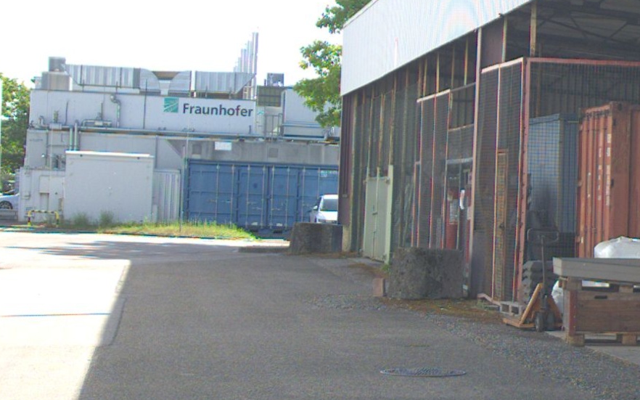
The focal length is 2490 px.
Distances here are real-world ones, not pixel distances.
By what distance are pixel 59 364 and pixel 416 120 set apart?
102 ft

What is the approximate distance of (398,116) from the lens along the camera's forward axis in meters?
55.0

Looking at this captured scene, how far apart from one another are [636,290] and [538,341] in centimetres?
115

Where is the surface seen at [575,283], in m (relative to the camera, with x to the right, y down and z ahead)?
(2.85, 0.93, 27.62)

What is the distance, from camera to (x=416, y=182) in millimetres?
51380

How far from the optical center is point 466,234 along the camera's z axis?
4154 cm

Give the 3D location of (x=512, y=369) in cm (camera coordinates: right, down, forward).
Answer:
(164, 144, 2115)

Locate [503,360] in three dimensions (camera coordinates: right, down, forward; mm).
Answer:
(1683, 1461, 22699)

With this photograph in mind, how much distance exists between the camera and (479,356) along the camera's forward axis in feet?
75.8

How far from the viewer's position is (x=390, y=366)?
21519 mm

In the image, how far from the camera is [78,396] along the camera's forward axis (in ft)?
58.9

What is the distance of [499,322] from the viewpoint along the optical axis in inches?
1132

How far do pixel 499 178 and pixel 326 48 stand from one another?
124 feet

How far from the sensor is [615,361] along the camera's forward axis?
2254cm

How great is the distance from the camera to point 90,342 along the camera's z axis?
24.4m
